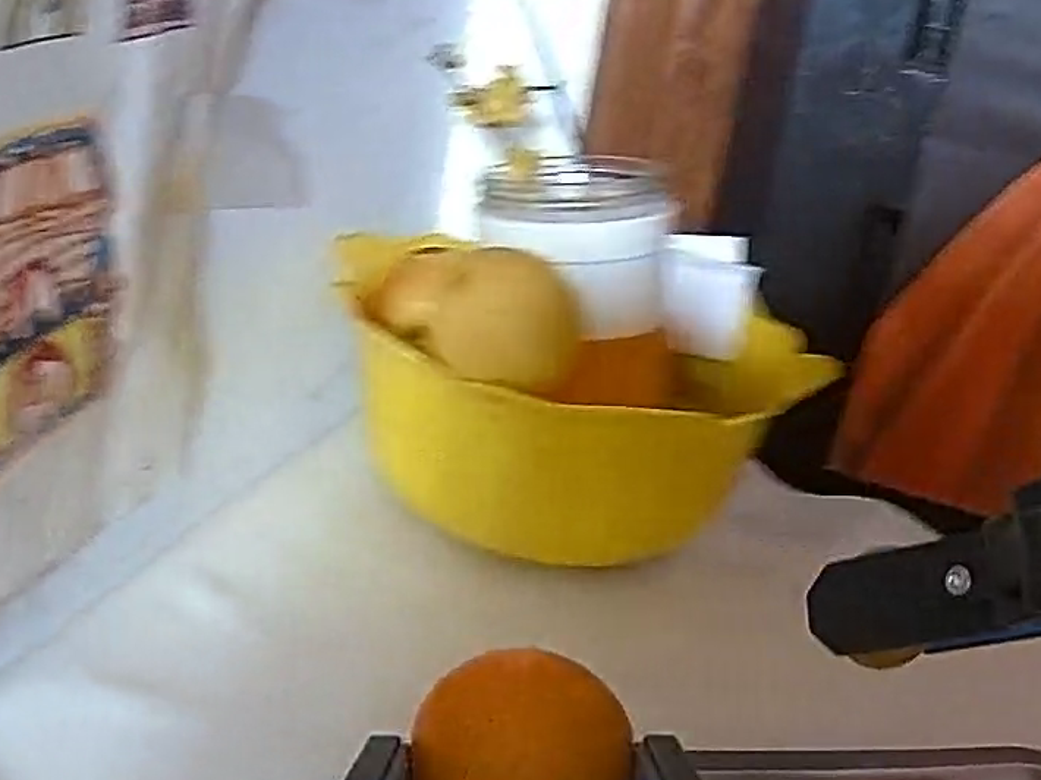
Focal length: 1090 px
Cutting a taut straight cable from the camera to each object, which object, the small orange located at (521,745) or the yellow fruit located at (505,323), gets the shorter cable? The small orange
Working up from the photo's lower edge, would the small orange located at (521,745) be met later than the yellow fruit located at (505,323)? No
